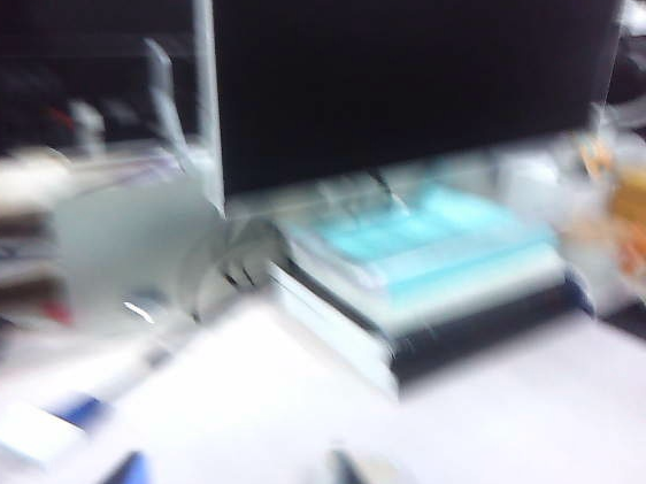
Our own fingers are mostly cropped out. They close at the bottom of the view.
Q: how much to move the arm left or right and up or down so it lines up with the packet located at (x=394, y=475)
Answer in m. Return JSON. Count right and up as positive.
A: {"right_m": 0.086, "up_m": -0.246}
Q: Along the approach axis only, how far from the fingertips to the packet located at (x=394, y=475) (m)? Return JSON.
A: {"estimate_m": 0.196}
